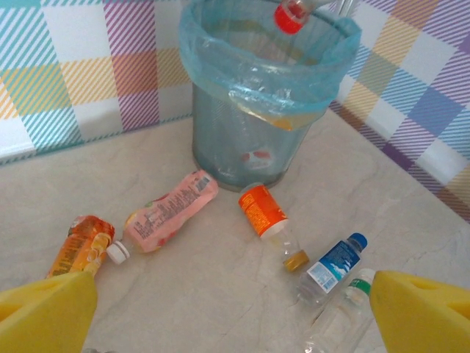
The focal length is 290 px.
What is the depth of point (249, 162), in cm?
50.1
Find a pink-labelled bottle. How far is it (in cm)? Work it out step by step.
Pixel: (154, 223)
Endpoints: (113, 260), (208, 174)
Size in pixels = sqrt((208 - 113)**2 + (260 - 174)**2) = 128 px
Real size ~ 20.4 cm
Distance from the camera = focal length * real size / size in pixels = 290 * 20.4 / 128 = 46.2 cm
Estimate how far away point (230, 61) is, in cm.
35.2
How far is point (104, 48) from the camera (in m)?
0.512
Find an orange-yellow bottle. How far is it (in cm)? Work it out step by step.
Pixel: (82, 253)
Endpoints: (64, 243), (101, 261)
Size in pixels = sqrt((101 - 64)**2 + (261 - 243)**2) = 41 px
Real size ~ 5.6 cm
Distance from the camera = focal length * real size / size in pixels = 290 * 5.6 / 41 = 39.6 cm
